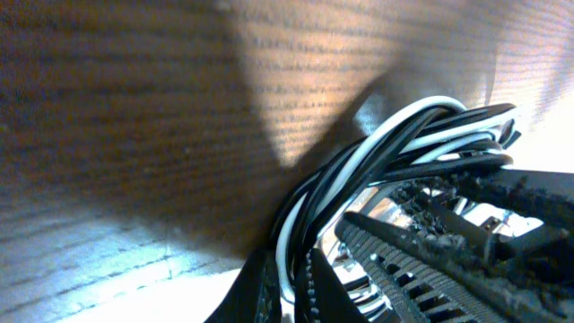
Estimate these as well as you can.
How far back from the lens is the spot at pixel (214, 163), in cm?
6.5 centimeters
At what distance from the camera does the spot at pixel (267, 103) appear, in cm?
6.6 centimeters
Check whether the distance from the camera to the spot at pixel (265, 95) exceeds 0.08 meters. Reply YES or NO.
NO
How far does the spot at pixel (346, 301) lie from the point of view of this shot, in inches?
2.4 inches
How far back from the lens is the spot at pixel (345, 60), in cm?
7.5 centimeters
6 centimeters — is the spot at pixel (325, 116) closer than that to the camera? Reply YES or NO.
NO
